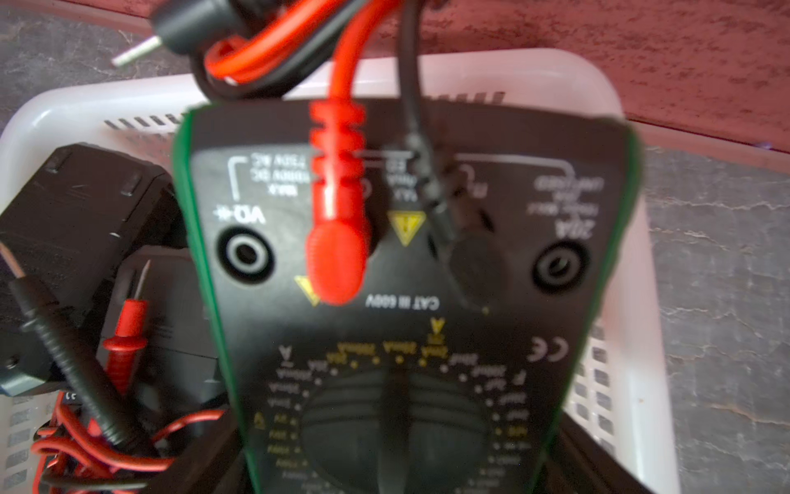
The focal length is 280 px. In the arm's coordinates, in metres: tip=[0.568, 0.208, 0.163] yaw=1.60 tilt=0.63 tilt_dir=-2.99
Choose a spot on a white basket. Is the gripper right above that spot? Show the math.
White basket: pixel (124, 115)
Where the gripper would land: (406, 334)
Gap right in the image ≈ -0.169 m
Gap up in the image ≈ 0.131 m
Image right, in the arm's axes = (cos(yaw), sin(yaw)) = (cos(1.60), sin(1.60)) = (-0.029, 1.000)
Image up, in the arm's axes = (-sin(yaw), cos(yaw)) = (-1.000, -0.029)
Move = gap right × image right + gap up × image up = -0.169 × (-0.029, 1.000) + 0.131 × (-1.000, -0.029) = (-0.126, -0.173) m
Target = tip + move = (0.568, 0.208) + (-0.126, -0.173) = (0.442, 0.035) m
Distance to move = √((-0.126)² + (-0.173)²) = 0.214 m
Lined up (within 0.02 m)? 0.214 ≥ 0.02, so no
